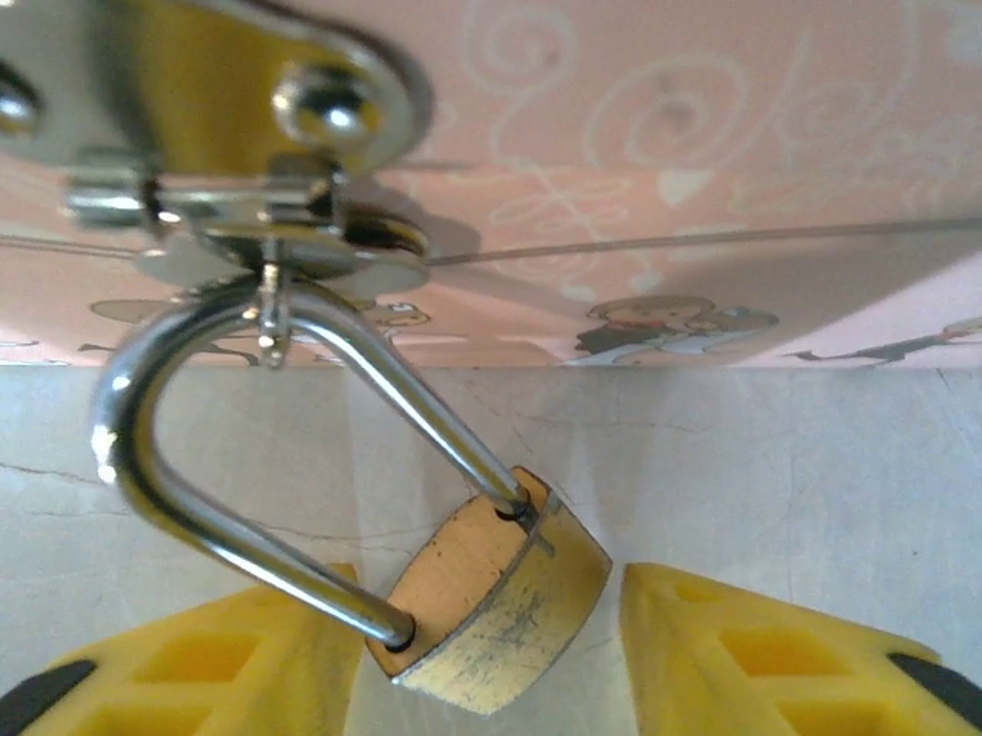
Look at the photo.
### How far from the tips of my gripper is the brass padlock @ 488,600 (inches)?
Something like 0.8 in.

